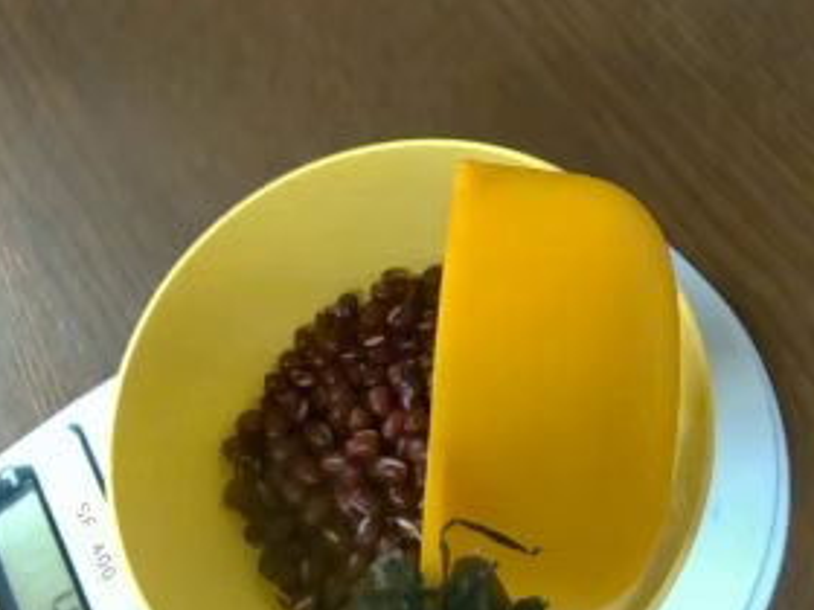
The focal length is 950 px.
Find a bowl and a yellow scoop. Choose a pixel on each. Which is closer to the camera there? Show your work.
Bowl: pixel (350, 219), depth ≈ 22.4 cm
Yellow scoop: pixel (556, 312), depth ≈ 11.0 cm
Comparison: 11.0 < 22.4
Closer to the camera: yellow scoop
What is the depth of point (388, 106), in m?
0.314
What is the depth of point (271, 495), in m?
0.215
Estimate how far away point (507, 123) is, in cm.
30.3
